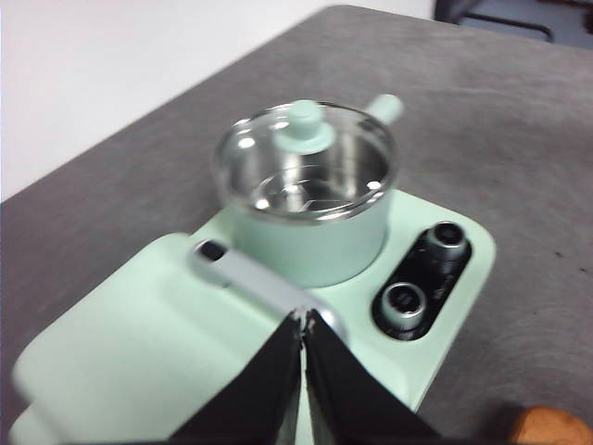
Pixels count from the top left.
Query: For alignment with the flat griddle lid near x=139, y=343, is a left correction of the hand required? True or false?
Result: true
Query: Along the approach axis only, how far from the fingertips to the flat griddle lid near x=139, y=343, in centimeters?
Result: about 14.5 cm
